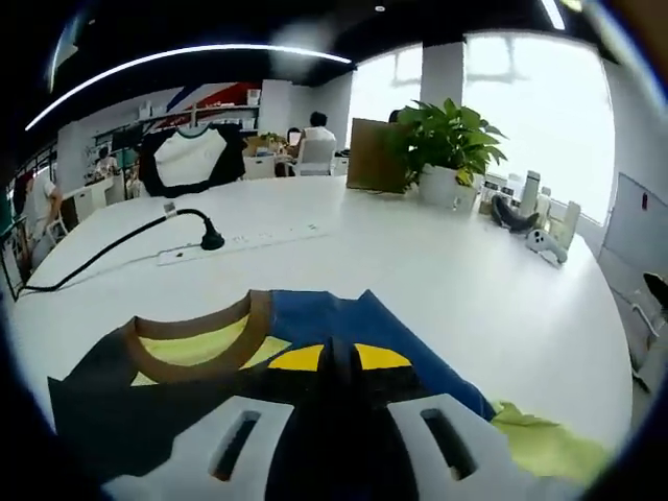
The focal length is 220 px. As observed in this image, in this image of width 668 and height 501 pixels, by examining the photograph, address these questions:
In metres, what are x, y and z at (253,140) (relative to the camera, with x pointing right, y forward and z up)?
(-1.166, 2.481, 1.421)

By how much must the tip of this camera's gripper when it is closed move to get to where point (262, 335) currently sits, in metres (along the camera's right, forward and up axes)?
(-0.058, 0.027, -0.017)

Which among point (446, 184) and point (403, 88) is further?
point (403, 88)

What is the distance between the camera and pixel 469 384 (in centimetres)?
10.9

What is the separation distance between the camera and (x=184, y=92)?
9.448ft

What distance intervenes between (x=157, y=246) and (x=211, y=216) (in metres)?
0.15

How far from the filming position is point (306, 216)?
0.43 metres

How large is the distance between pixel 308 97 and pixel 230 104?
6.104ft

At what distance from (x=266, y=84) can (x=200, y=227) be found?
201.06 inches

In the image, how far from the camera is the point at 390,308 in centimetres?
20.5

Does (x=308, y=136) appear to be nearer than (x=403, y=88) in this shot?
Yes

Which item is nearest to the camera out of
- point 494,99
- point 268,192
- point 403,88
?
point 268,192

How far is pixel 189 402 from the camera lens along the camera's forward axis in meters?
0.09

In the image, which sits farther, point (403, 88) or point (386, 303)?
point (403, 88)

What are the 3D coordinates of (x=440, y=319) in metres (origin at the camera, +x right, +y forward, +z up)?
(0.098, 0.192, -0.071)

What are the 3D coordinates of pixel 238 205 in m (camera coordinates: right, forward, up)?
(-0.245, 0.474, 0.102)

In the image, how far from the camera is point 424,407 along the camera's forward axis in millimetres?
52

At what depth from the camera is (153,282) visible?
0.613ft

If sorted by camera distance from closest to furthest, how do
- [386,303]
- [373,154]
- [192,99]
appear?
1. [386,303]
2. [373,154]
3. [192,99]

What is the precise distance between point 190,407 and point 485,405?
185 mm

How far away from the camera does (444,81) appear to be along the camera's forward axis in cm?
182.6

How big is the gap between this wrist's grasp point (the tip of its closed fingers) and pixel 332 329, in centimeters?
4.3

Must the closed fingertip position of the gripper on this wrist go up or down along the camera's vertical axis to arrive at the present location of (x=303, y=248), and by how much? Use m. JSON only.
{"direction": "up", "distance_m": 0.049}

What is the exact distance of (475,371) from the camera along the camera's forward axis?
133 mm

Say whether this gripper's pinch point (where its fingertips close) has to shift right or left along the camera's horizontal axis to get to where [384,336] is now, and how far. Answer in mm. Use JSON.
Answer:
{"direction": "right", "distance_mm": 37}

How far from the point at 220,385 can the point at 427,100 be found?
3.01m
